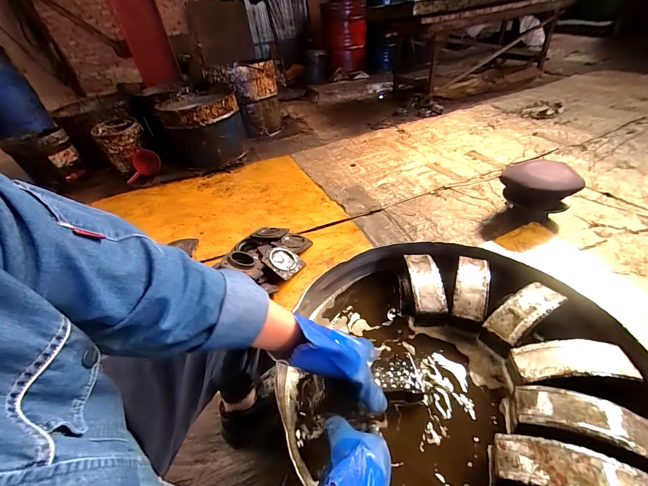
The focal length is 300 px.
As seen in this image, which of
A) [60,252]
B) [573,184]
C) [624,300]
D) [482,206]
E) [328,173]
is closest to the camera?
[60,252]

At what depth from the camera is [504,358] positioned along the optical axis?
1.847ft

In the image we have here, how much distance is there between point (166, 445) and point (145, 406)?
2.42 inches

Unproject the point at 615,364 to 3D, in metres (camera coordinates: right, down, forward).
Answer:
(0.445, 0.185, 0.457)

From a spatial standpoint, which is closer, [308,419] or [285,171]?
[308,419]

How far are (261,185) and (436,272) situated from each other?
6.335 ft

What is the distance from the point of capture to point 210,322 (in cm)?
35.9

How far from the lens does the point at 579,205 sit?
1.560 m

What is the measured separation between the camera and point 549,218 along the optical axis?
142.5cm

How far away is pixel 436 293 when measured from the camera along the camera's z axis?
612 mm

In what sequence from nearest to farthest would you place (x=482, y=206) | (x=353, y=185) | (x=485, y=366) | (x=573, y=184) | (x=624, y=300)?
(x=485, y=366)
(x=624, y=300)
(x=573, y=184)
(x=482, y=206)
(x=353, y=185)

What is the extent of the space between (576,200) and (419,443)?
1.744 metres

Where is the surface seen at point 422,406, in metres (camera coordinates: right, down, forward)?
(0.165, 0.274, 0.504)

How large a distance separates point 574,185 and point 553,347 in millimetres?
1203

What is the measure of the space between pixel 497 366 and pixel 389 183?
1.664m

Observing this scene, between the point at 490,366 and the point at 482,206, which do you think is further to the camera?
the point at 482,206

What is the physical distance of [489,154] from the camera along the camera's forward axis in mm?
2386

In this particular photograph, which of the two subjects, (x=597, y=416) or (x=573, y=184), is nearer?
(x=597, y=416)

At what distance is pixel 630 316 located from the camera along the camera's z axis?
983 mm

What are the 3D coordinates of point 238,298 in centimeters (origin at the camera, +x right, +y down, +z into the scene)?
(-10.9, 7.1, 38.1)

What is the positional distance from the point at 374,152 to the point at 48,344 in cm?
283.5

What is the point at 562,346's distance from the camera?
0.492 m

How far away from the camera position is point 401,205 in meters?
1.790
